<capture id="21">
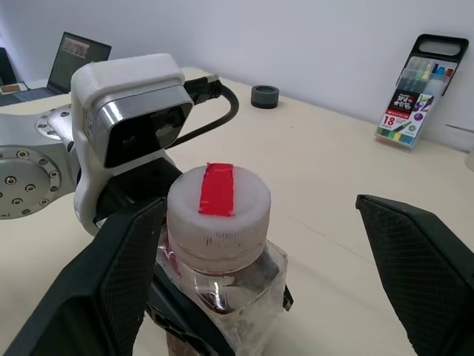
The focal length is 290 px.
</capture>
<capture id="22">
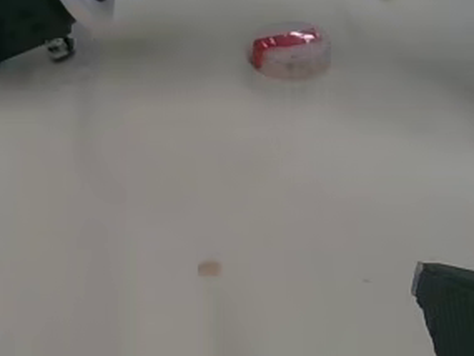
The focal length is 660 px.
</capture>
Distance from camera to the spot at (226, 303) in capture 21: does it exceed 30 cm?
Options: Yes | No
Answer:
No
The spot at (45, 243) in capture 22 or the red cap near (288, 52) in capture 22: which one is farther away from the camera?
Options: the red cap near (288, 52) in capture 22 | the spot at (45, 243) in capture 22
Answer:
the red cap near (288, 52) in capture 22
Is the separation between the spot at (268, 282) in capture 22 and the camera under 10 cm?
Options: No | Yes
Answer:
No
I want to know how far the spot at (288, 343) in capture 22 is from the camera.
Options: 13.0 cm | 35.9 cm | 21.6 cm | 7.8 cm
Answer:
21.6 cm
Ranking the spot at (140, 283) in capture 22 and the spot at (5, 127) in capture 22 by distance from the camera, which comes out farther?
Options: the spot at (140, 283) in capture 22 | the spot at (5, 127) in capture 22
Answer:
the spot at (5, 127) in capture 22
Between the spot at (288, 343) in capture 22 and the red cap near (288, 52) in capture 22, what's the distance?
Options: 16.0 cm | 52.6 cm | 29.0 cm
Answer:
16.0 cm
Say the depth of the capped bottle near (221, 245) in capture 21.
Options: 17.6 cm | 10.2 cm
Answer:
10.2 cm
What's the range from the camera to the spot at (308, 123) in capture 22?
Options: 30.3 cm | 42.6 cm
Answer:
30.3 cm
